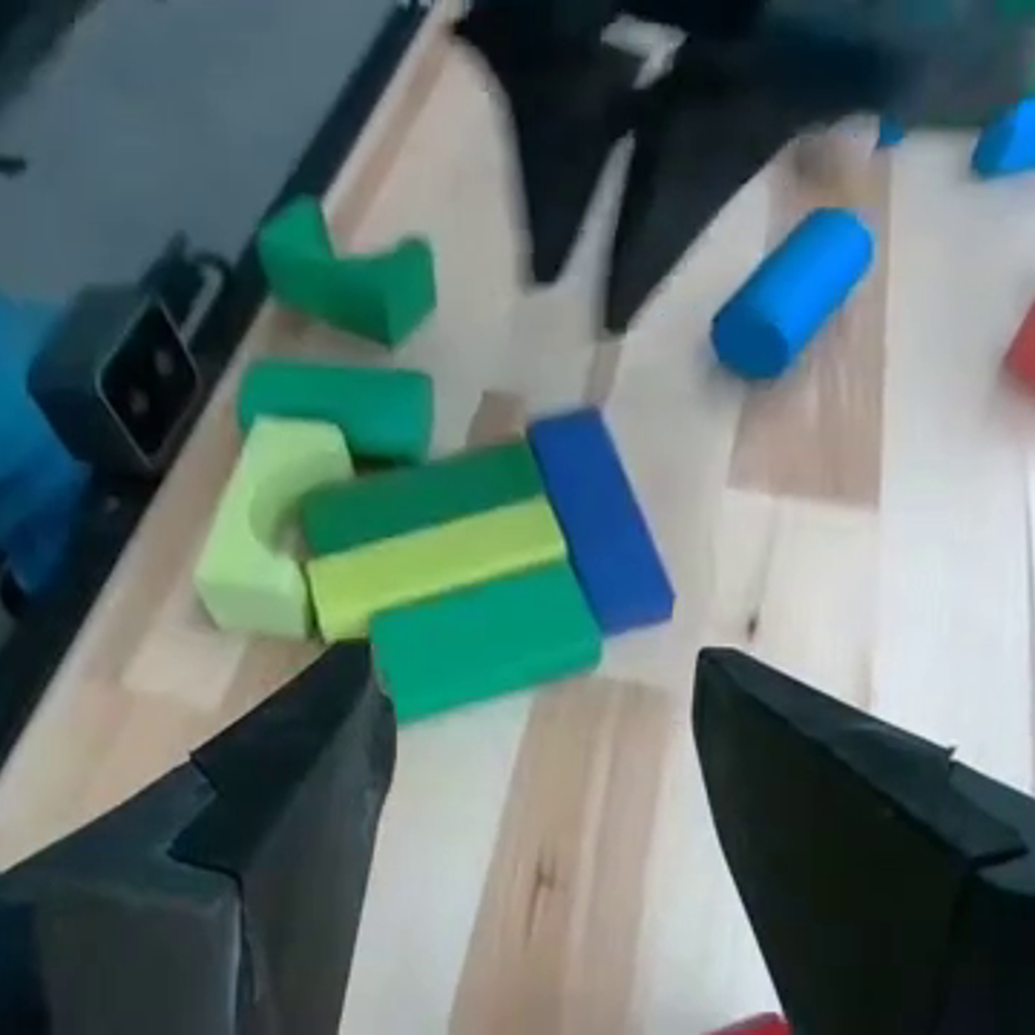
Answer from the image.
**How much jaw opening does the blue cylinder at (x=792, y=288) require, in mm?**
30 mm

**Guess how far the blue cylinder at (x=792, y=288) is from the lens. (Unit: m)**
0.307 m

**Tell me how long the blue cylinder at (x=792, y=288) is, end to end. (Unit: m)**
0.071 m

